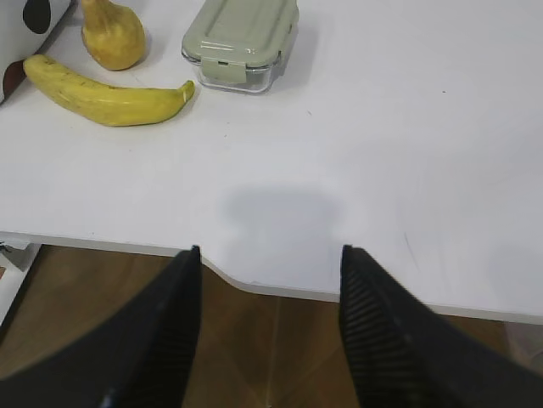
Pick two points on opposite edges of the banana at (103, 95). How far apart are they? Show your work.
Real size ~ 16.1 cm
Opposite edges: (33, 83), (179, 108)
Size in pixels = sqrt((179 - 33)**2 + (108 - 83)**2) = 148 px
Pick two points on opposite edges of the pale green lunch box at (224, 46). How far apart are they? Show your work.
Real size ~ 11.4 cm
Opposite edges: (182, 46), (291, 46)
Size in pixels = 291 - 182 = 109 px
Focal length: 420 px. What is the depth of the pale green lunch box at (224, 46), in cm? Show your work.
Distance from the camera = focal length * real size / size in pixels = 420 * 11.4 / 109 = 43.9 cm
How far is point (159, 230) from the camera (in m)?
0.362
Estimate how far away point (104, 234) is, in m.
0.360
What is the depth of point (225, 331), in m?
1.168
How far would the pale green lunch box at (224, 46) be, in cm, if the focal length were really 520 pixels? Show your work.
Distance from the camera = focal length * real size / size in pixels = 520 * 11.4 / 109 = 54.4 cm
